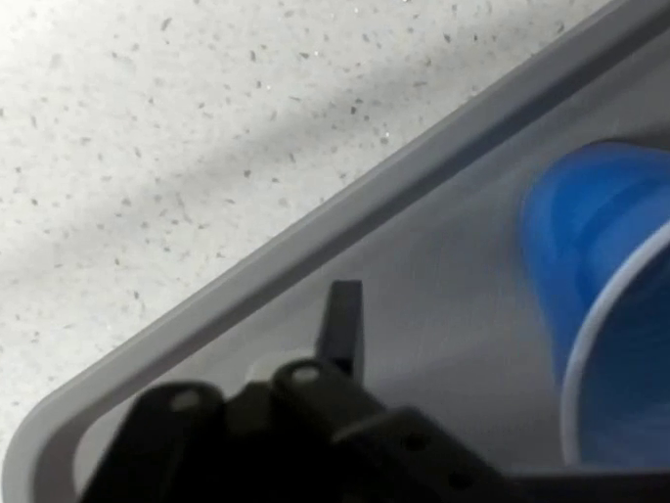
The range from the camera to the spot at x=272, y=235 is 25.6cm.
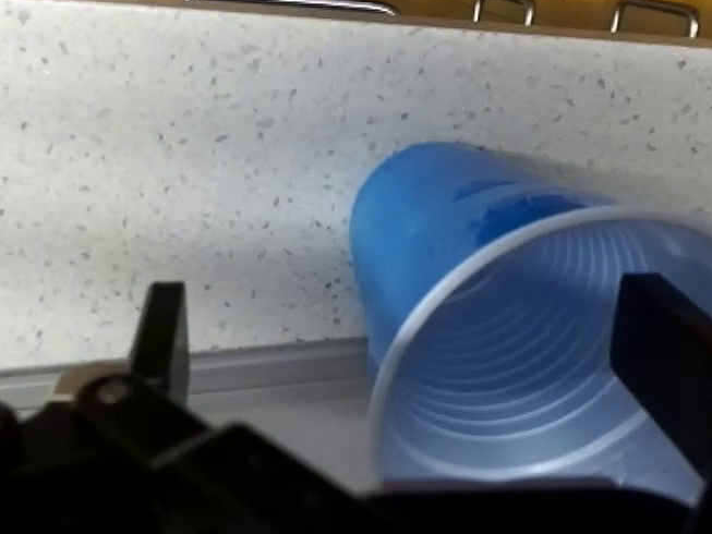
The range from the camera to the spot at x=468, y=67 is 25.9cm.
